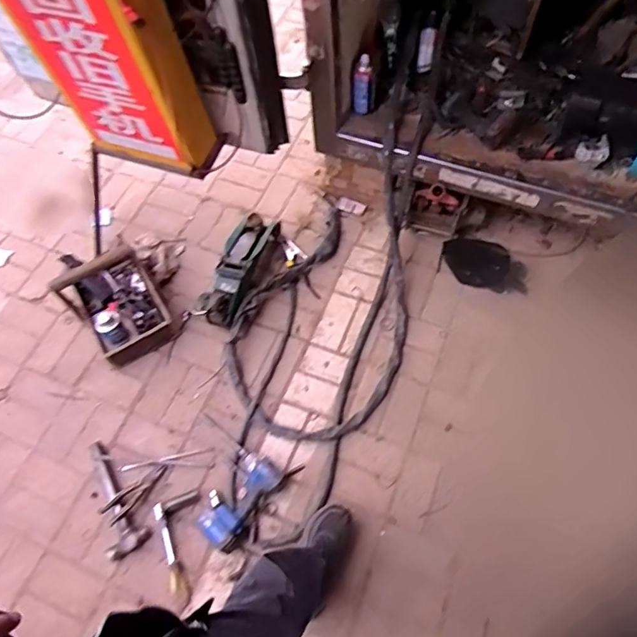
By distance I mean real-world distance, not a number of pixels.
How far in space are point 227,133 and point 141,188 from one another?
533 millimetres

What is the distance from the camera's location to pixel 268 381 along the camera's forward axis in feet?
4.876

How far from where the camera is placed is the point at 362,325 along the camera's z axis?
61.75 inches

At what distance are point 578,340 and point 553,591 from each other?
68.4cm

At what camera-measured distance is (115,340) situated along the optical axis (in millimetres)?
1474

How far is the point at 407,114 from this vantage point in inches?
59.09

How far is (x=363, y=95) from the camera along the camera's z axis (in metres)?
1.469

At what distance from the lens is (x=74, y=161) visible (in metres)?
1.780

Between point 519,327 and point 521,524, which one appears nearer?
point 521,524

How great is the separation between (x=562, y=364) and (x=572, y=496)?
0.364m

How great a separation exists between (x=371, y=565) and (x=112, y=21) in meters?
1.359

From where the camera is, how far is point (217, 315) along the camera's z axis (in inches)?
58.47

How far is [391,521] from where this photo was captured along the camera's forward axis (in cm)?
132.7

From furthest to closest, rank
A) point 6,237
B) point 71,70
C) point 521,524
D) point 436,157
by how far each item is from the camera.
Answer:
point 6,237
point 436,157
point 521,524
point 71,70

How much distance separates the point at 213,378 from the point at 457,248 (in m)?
0.874

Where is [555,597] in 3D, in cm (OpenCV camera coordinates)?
(58.3, 68.5, 123.9)

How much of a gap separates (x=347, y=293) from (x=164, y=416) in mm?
668

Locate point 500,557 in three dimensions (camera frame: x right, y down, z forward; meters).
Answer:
(0.468, 0.615, 1.302)

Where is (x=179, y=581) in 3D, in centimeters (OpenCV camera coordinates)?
(-34.1, 64.6, 126.2)

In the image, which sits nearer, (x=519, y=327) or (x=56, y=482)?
(x=56, y=482)

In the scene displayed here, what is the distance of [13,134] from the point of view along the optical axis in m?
1.835

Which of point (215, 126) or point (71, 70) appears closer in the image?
point (71, 70)

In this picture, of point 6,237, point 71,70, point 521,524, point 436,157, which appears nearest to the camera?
point 71,70
